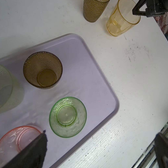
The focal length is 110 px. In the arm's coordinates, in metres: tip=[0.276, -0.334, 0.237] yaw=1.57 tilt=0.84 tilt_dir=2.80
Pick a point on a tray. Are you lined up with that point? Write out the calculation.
Tray: at (93, 74)
Going straight down, the gripper lands at: (69, 122)
Error right in the image ~ 0.062 m
Error up in the image ~ 0.128 m
Image right, in the arm's axes = (cos(yaw), sin(yaw)) = (cos(1.57), sin(1.57)) = (0.001, 1.000)
Image up, in the arm's axes = (-sin(yaw), cos(yaw)) = (-1.000, 0.001)
Move = error right * image right + error up * image up = 0.062 * (0.001, 1.000) + 0.128 * (-1.000, 0.001) = (-0.128, 0.062) m
Goal = tip + move = (0.276, -0.334) + (-0.128, 0.062) = (0.148, -0.272) m
Length of the move = sqrt((-0.128)**2 + 0.062**2) = 0.142 m
Lined up (within 0.02 m)? 0.142 >= 0.02, so no
